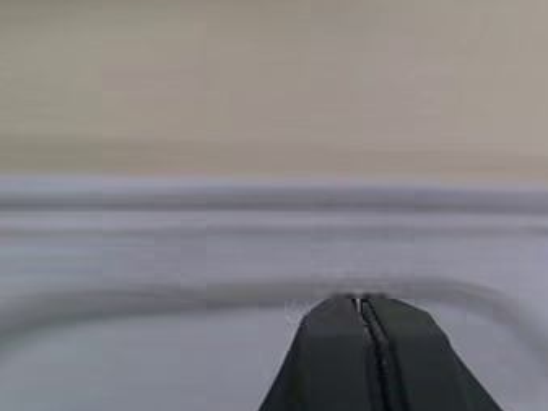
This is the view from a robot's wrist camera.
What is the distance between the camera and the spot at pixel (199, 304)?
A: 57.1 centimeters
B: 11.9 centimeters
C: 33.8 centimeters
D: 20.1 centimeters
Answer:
B
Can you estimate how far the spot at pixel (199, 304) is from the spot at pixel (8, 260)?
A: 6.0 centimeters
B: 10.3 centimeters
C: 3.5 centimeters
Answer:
C
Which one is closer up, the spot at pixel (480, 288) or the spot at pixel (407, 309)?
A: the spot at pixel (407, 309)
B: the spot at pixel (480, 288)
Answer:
A
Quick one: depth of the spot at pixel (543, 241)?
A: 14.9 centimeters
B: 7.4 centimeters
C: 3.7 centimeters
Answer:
A
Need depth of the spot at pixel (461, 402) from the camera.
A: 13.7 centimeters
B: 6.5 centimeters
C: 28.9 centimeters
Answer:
B
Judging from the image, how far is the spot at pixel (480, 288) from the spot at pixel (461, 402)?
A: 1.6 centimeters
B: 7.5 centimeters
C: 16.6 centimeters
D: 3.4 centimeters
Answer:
B
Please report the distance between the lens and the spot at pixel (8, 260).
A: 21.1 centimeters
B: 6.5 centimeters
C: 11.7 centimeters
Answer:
C
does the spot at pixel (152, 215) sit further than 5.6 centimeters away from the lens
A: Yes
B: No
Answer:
A
